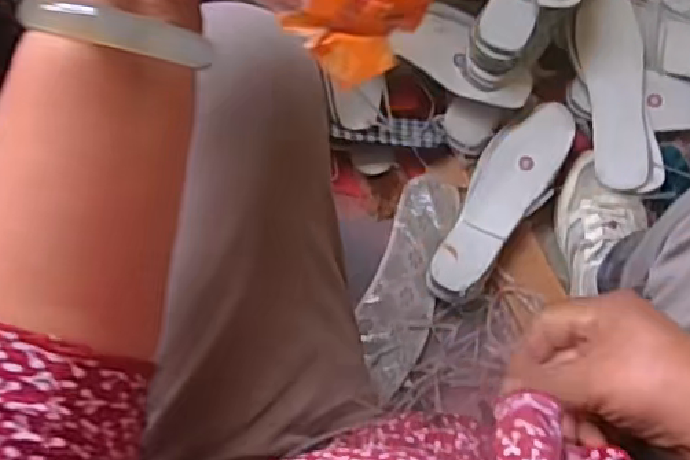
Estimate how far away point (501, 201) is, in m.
0.798
